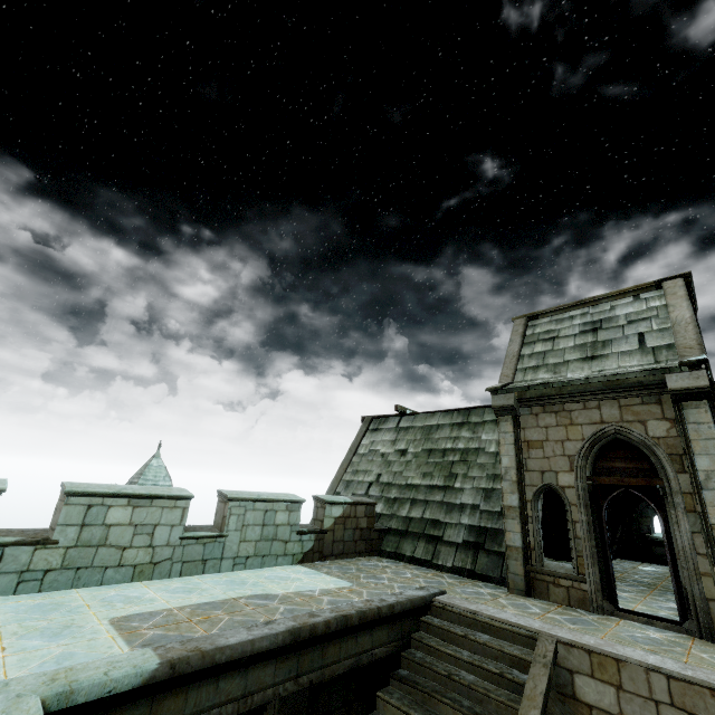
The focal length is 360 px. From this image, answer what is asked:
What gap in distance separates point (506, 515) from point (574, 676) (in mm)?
3537

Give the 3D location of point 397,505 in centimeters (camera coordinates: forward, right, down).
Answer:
(1306, 145, 541)

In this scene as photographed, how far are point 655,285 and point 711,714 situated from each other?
31.2 feet

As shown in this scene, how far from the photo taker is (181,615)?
18.5 ft

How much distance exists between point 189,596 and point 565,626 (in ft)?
22.6

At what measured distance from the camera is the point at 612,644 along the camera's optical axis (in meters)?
5.76

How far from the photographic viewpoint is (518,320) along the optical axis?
12.6m

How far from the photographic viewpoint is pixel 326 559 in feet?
34.3

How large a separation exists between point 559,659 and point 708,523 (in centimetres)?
378

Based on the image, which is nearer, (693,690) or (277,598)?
(693,690)

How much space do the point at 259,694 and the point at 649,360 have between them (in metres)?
10.0

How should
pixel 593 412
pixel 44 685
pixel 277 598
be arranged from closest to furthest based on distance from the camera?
pixel 44 685 → pixel 277 598 → pixel 593 412

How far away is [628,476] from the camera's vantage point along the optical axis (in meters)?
7.82

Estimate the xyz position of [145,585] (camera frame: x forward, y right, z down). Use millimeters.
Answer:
(6934, -4106, 4431)

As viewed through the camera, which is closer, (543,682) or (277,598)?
(543,682)

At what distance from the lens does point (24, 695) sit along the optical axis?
326 cm

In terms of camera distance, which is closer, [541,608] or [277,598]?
[277,598]

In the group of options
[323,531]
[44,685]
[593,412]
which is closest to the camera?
[44,685]

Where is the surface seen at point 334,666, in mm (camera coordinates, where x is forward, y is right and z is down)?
(5695, -365, 4921)

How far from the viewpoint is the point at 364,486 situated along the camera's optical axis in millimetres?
14844

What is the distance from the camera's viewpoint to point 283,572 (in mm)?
8758

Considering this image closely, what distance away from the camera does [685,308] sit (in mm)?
8875

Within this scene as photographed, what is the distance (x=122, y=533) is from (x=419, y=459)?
1007cm
